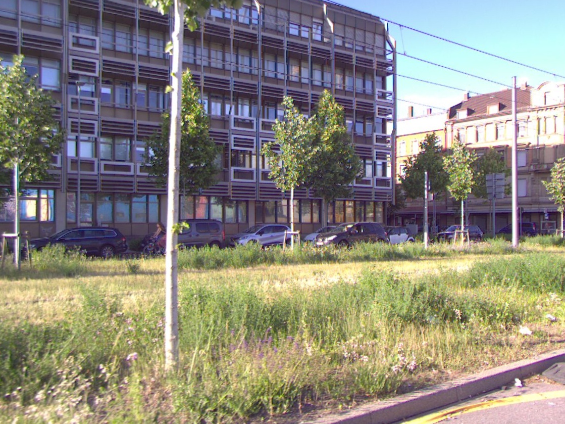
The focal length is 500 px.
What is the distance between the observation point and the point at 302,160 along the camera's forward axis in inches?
773

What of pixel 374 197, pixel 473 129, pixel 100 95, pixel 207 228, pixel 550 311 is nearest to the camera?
pixel 550 311

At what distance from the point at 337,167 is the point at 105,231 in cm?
1584

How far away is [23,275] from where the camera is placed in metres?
11.5

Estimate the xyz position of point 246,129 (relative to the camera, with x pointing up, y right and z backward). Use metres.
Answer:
(6.50, -2.95, -40.48)

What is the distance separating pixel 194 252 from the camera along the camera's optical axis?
48.3ft

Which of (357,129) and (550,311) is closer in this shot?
(550,311)

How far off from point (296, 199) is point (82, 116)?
1911 cm

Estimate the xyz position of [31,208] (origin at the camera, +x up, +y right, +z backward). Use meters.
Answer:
(0.17, -15.78, -31.12)

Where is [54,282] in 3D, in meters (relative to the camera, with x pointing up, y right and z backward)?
(-1.28, -4.31, -9.36)

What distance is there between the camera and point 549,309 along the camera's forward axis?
720cm

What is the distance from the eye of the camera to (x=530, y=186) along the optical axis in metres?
66.2

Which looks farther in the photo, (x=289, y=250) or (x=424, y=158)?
(x=424, y=158)

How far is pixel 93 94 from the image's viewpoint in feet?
113

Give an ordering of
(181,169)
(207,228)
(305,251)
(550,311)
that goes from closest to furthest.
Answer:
(550,311) → (305,251) → (207,228) → (181,169)

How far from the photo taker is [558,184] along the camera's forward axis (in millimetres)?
32213

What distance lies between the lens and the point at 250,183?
4094 centimetres

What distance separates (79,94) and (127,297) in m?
29.7

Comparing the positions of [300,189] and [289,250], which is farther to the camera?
[300,189]

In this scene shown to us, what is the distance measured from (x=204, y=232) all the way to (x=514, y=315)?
68.9 feet

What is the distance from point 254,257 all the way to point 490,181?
114 ft

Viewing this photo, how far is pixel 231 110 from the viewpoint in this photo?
39.9 metres

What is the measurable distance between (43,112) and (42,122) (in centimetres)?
88
